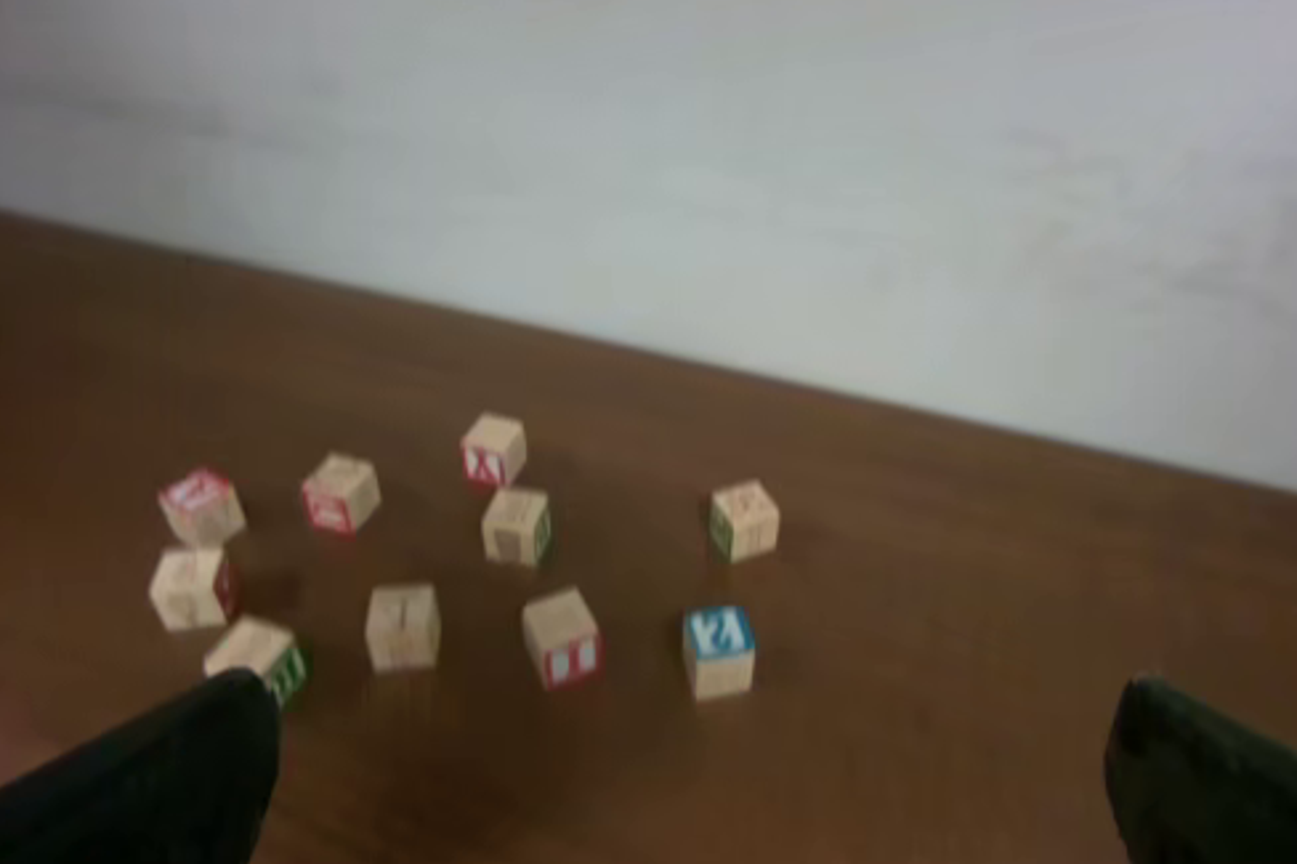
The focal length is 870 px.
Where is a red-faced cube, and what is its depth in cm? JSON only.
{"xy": [198, 501], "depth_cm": 49.4}
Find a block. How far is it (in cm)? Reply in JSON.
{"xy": [564, 639], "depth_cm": 42.5}
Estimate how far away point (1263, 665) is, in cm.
46.7
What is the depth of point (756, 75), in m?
0.560
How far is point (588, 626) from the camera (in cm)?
43.3
